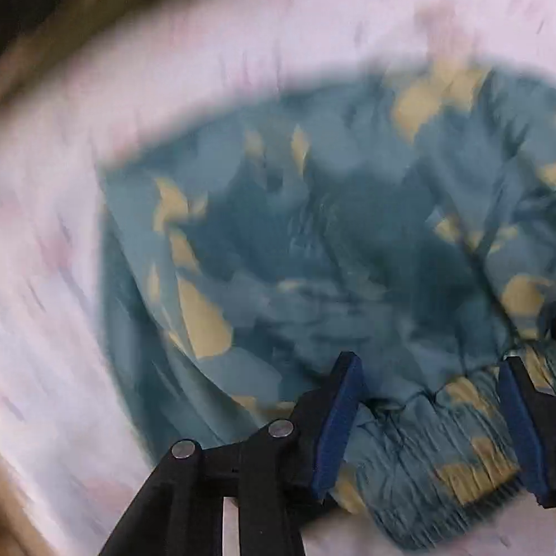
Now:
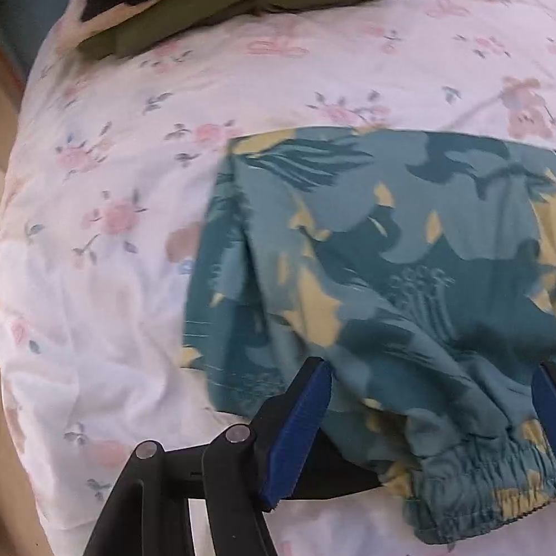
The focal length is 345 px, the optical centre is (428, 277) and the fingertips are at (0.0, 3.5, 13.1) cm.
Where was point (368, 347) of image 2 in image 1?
[264, 340]
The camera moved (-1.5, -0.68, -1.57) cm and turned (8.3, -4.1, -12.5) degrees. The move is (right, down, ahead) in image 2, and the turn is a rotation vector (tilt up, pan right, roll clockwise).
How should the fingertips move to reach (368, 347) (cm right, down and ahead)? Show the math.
In image 1: (264, 340)
Lens distortion: too large to triangulate
Estimated depth ~ 12.0 cm
Right of the camera = (x - centre x) * depth / focal length = (368 - 428) * 12.0 / 345 = -2.1 cm
Down from the camera = (y - centre y) * depth / focal length = (347 - 277) * 12.0 / 345 = 2.4 cm
Offset = (right, down, depth) - fingertips = (-2.1, 2.4, 12.0) - (0.0, 3.5, 13.1) = (-2.1, -1.1, -1.1) cm
Between the fingers? maybe
